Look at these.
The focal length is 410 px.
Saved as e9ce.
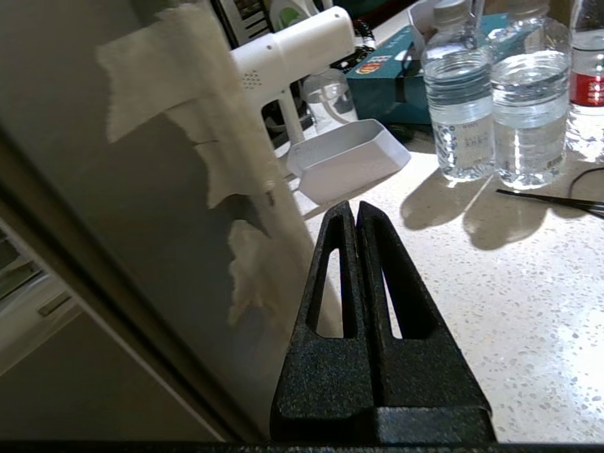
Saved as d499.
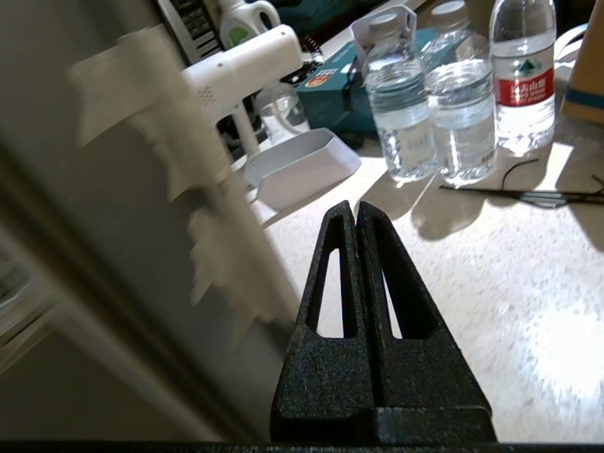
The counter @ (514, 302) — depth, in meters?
~0.360 m.
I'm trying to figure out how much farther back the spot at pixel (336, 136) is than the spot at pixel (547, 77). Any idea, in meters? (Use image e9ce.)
~0.244 m.
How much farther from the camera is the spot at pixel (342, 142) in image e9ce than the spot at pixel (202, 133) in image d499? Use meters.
0.455 m.
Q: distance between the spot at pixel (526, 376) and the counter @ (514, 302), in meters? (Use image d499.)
~0.076 m.
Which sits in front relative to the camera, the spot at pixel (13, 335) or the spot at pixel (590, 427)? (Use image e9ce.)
The spot at pixel (590, 427).
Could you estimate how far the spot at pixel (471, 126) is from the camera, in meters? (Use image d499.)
~0.464 m.
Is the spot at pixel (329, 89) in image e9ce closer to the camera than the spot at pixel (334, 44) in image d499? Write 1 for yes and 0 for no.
1
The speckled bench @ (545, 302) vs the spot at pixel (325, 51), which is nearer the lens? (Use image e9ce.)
The speckled bench @ (545, 302).
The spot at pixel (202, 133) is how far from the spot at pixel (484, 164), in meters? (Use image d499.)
~0.421 m.
